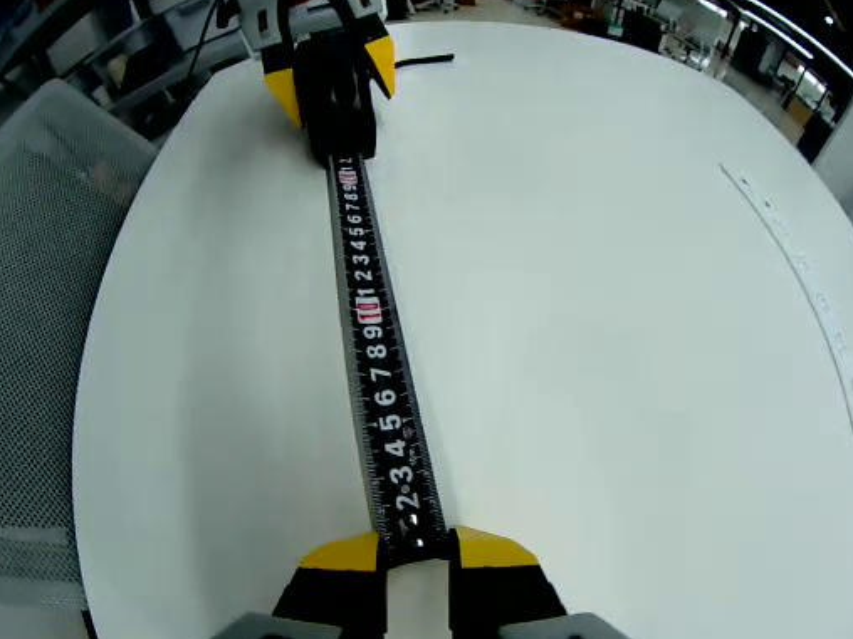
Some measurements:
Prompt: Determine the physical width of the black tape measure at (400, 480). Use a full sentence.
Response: Side to side, the width of the black tape measure at (400, 480) is about 2.4 centimeters.

